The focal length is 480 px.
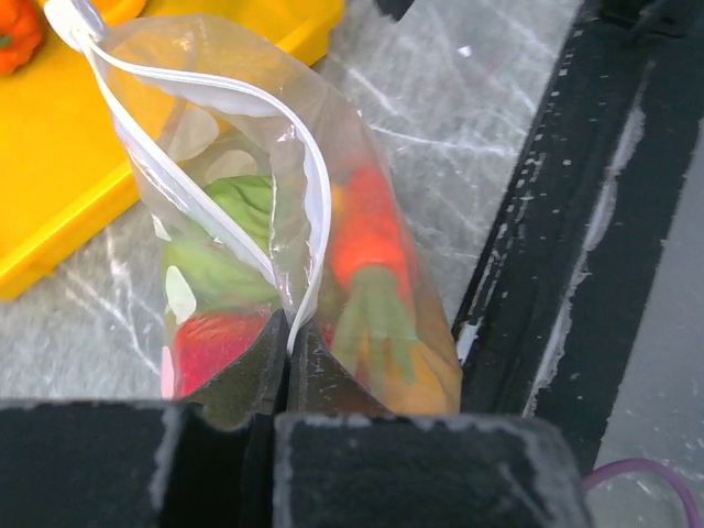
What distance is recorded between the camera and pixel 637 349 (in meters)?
0.358

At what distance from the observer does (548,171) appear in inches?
15.16

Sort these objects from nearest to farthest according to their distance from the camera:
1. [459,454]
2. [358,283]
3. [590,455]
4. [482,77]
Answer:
[459,454] → [358,283] → [590,455] → [482,77]

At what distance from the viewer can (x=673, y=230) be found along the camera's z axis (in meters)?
0.374

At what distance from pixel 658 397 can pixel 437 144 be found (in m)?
0.247

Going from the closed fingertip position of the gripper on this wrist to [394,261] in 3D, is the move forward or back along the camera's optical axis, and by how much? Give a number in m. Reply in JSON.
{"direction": "forward", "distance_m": 0.077}

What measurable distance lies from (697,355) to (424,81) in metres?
0.292

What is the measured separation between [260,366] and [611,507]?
346 mm

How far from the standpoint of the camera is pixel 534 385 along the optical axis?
0.353 metres

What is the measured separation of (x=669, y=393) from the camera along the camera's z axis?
1.156 ft

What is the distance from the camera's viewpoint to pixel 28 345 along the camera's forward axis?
362 mm

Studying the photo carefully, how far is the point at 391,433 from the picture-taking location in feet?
0.109

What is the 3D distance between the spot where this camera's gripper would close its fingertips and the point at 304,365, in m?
0.051

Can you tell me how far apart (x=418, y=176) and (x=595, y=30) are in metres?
0.195

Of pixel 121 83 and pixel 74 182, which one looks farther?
pixel 74 182

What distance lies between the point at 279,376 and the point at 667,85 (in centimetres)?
43.5

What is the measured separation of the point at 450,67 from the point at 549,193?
0.132 metres

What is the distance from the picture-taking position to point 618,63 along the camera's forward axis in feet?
1.314

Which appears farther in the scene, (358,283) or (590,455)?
(590,455)

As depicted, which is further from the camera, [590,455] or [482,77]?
[482,77]

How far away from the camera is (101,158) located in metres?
0.390

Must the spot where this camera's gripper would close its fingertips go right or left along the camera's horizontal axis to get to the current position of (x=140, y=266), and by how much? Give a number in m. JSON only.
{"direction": "left", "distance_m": 0.155}

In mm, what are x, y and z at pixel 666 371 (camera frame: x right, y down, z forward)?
(225, 77, 355)

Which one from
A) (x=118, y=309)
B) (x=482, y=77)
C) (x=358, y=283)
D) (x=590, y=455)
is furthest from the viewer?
(x=482, y=77)

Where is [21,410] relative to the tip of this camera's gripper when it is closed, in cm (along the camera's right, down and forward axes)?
(-0.6, -0.8, -11.6)

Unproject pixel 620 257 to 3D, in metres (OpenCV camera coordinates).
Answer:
(0.201, -0.005, 0.370)

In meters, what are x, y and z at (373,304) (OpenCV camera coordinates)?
(0.009, 0.017, 0.209)
